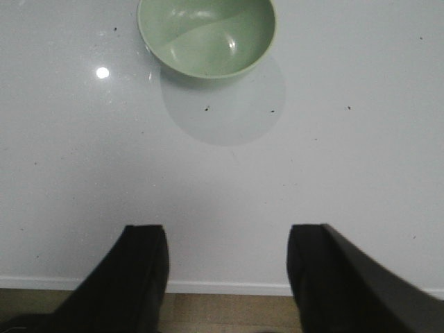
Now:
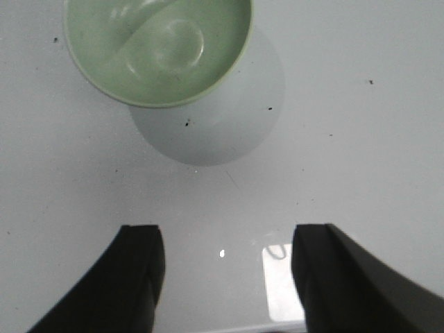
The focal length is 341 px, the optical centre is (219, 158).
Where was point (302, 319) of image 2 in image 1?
[276, 283]
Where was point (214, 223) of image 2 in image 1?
[214, 190]
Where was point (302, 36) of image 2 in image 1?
[303, 66]
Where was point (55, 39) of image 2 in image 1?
[115, 28]
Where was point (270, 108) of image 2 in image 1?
[272, 111]
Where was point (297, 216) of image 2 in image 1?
[282, 195]
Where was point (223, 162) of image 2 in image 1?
[230, 144]
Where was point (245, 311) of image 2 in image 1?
[229, 268]
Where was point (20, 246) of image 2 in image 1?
[43, 178]
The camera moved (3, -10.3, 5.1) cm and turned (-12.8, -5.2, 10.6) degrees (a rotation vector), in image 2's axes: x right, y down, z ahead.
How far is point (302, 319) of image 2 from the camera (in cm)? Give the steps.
Same point in image 1: (276, 283)
Lens distortion: small
Corrected for the turn = (276, 283) rotated by (12.8, 5.2, -10.6) degrees = (319, 189)
Shift in y = 189 - 319 = -130 px
Pixels from centre = 189 - 158 = 31 px
Depth = (focal length * move down - pixels from centre * move ahead) / shift = (341 * (-10.3) - 31 * 5.1) / (-130) = (-3512.3 - 158.1) / (-130) = -3670.4 / (-130) = 28.2 cm
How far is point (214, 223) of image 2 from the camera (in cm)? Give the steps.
Same point in image 1: (214, 190)
Lens distortion: small
Corrected for the turn = (214, 190) rotated by (12.8, 5.2, -10.6) degrees = (244, 111)
Shift in y = 111 - 223 = -112 px
Pixels from centre = 111 - 158 = -47 px
Depth = (focal length * move down - pixels from centre * move ahead) / shift = (341 * (-10.3) - (-47) * 5.1) / (-112) = (-3512.3 - (-239.7)) / (-112) = -3272.6 / (-112) = 29.2 cm
